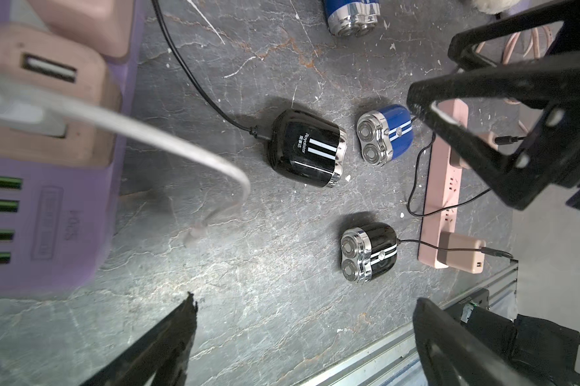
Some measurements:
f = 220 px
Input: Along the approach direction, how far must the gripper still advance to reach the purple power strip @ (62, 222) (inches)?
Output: 1.0 in
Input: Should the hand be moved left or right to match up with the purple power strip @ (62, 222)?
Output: left
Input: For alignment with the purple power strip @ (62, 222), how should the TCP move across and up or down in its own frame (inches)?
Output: left 4.6 in, up 1.1 in
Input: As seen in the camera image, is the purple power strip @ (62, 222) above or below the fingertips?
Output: above
